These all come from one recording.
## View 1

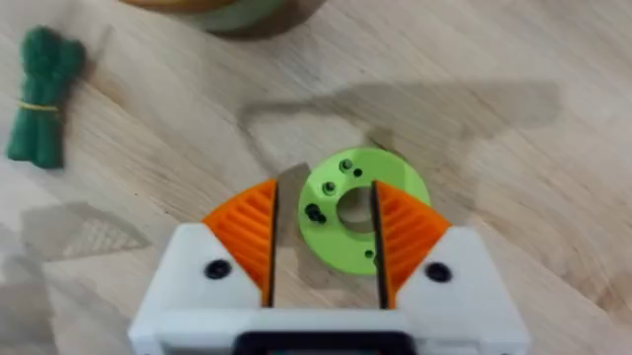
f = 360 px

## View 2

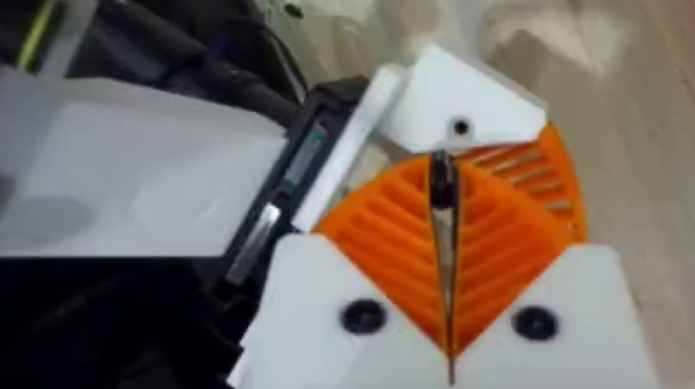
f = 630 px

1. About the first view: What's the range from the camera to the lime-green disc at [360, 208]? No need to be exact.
Approximately 26 centimeters.
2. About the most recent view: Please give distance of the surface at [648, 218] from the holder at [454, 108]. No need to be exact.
They're about 21 centimeters apart.
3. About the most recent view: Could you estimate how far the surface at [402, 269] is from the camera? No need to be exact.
About 16 centimeters from the camera.
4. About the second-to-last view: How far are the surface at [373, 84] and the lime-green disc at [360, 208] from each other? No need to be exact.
My estimate is 9 centimeters.
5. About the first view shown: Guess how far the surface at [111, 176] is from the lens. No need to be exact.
The depth is 28 centimeters.
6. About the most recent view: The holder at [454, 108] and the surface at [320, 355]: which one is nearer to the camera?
I'd say the surface at [320, 355].
